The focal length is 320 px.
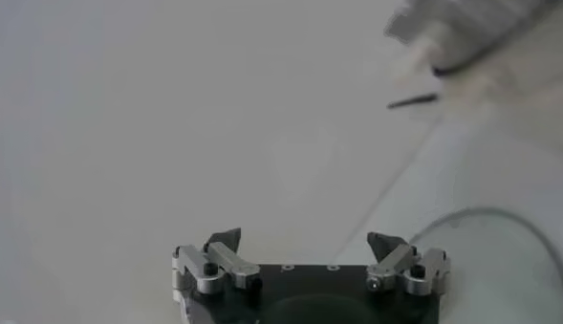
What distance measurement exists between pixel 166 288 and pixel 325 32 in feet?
2.065

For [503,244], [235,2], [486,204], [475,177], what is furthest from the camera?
[235,2]

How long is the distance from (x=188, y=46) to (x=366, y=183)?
0.460 metres

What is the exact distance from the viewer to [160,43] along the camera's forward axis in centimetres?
63.6

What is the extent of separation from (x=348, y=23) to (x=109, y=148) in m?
0.551

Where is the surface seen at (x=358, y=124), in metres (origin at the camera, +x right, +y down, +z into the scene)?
(0.161, -0.077, 0.649)

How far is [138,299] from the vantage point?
0.682 meters

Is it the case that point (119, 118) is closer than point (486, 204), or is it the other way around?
point (486, 204)

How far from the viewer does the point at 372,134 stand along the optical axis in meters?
0.651

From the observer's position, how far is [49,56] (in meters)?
0.633

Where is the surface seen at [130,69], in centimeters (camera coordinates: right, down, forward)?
(-30.6, -18.8, 63.9)

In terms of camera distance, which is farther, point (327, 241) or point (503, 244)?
point (327, 241)

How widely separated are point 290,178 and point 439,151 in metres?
0.291

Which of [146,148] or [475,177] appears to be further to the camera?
[146,148]

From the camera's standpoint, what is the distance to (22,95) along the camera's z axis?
2.101 ft

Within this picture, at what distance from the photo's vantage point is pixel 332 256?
67.7 centimetres

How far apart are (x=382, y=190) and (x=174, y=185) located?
0.439 metres

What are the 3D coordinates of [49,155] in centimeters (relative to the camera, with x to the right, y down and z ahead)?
(-48.2, -1.4, 65.6)

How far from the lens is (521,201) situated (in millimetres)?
331

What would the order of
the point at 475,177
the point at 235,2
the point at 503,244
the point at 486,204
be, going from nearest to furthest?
the point at 503,244, the point at 486,204, the point at 475,177, the point at 235,2

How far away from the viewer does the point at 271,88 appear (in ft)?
2.103

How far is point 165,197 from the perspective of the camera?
0.664 metres

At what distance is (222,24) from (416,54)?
461 millimetres
